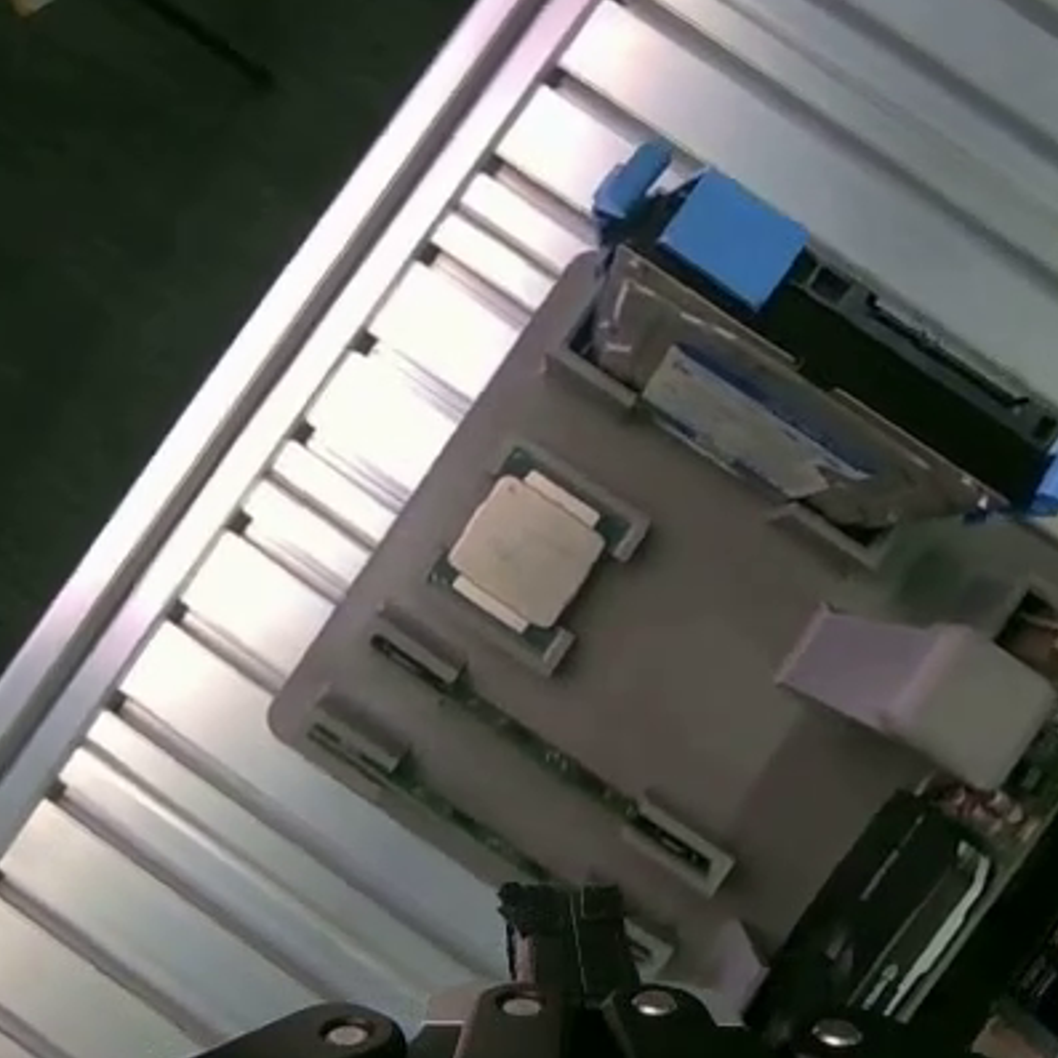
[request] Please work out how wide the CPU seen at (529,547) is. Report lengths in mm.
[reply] About 43 mm across.
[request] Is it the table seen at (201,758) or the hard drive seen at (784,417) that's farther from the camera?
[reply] The table sits farther back.
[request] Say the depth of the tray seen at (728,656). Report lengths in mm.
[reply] Its depth is about 368 mm.
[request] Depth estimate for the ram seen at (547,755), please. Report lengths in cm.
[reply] 36.2 cm or so.
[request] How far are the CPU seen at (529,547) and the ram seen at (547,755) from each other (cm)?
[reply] My estimate is 7.2 cm.
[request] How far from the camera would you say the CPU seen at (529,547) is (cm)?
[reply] 35.8 cm, roughly.
